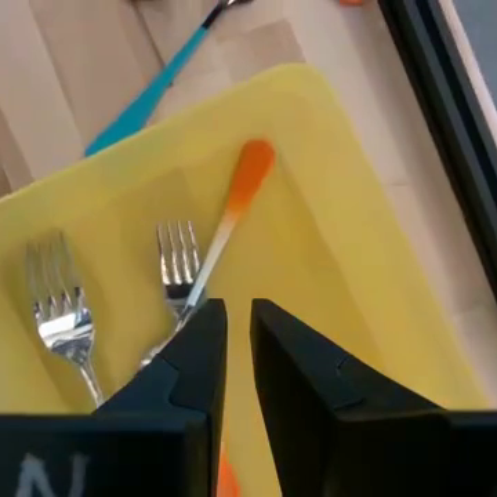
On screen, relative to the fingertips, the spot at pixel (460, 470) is lower.
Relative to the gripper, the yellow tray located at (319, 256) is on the right.
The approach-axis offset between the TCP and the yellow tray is 5.3 inches.
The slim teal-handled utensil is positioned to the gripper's left.
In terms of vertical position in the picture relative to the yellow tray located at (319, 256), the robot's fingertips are further down.
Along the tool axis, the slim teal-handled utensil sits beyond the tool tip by 6.1 inches.
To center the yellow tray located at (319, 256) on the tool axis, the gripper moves 2.1 inches right and 1.4 inches down.
